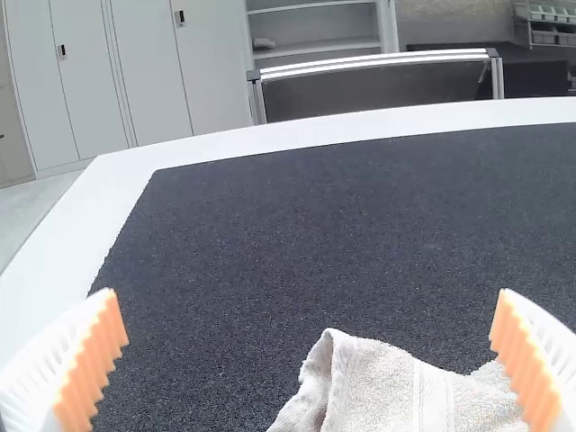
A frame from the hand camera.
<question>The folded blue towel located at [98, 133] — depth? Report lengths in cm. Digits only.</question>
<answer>No folded blue towel in this image</answer>
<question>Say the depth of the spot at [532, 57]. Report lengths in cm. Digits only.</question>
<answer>311.2</answer>
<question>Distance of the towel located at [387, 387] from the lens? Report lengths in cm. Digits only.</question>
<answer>29.8</answer>
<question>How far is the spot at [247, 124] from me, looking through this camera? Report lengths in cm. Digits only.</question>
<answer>350.9</answer>
